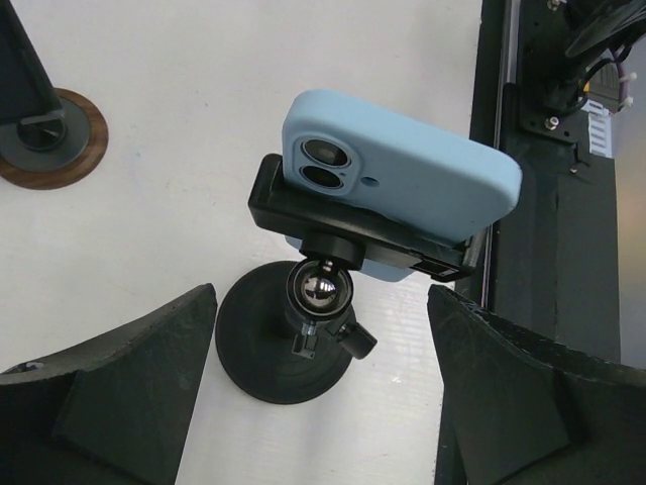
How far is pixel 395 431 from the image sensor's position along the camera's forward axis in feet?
1.036

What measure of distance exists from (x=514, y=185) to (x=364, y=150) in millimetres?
44

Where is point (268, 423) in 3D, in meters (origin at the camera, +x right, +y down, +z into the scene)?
(-0.043, 0.134, 0.302)

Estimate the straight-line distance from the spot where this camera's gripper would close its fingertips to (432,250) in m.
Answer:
0.046

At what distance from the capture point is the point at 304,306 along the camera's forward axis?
157 mm

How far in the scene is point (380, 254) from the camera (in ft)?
0.527

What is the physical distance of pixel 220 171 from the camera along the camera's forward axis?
35.1cm

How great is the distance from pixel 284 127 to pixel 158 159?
265 millimetres

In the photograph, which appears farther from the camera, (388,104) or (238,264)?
(388,104)

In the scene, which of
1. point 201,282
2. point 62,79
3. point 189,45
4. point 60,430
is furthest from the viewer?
point 189,45

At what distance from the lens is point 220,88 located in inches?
14.72

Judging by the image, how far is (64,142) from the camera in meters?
0.325

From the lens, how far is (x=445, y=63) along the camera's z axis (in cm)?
42.6

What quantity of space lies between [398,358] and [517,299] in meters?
0.127

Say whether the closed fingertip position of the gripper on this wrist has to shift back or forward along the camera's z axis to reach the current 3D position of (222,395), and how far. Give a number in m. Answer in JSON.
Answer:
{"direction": "forward", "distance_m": 0.152}

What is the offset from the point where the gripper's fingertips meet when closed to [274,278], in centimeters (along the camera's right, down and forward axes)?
(-4.0, 0.7, 17.7)

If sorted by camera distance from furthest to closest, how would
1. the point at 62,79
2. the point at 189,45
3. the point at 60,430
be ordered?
the point at 189,45, the point at 62,79, the point at 60,430

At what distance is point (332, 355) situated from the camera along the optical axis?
1.032ft

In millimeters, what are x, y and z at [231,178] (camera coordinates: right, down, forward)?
(-83, -62, 351)

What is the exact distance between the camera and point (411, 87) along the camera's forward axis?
41.0 cm

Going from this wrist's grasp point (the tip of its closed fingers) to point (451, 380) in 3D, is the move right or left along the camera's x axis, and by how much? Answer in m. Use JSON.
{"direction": "right", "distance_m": 0.041}

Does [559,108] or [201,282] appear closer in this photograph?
[201,282]

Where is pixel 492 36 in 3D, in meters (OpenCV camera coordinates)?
(0.191, -0.242, 0.448)

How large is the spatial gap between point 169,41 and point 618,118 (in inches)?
19.56

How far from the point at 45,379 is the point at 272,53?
0.396 metres

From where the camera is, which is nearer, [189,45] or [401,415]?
[401,415]

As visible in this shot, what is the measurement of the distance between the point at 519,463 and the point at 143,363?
0.279 feet
